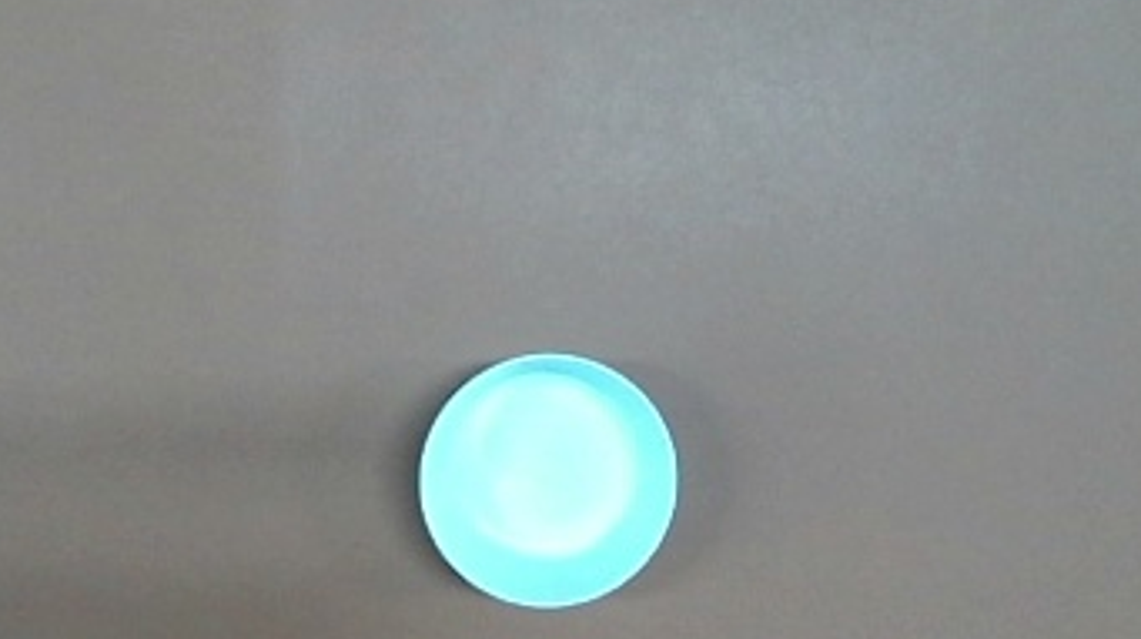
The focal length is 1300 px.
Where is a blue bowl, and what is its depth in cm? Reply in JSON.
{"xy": [547, 480], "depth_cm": 63.2}
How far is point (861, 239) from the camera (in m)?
0.620
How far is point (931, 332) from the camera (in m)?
0.627
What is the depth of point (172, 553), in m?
0.646
